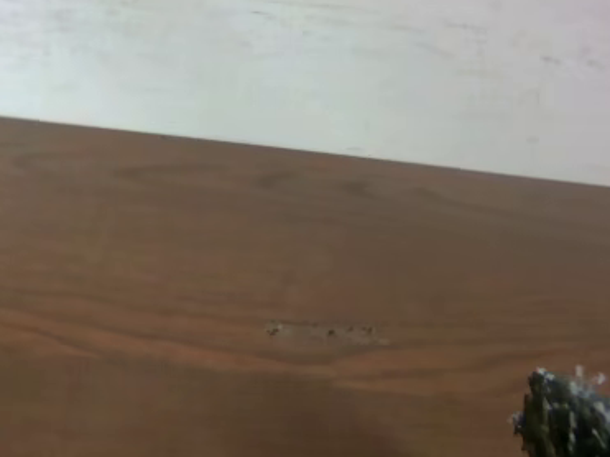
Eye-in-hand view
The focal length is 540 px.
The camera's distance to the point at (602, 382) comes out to 36.6 cm.
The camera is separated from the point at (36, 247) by 38.8 cm.
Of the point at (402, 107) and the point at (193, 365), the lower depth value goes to the point at (193, 365).
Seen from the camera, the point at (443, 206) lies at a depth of 54.7 cm.
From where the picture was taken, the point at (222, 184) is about 52.0 cm away.
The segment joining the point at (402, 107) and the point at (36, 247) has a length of 40.1 cm.
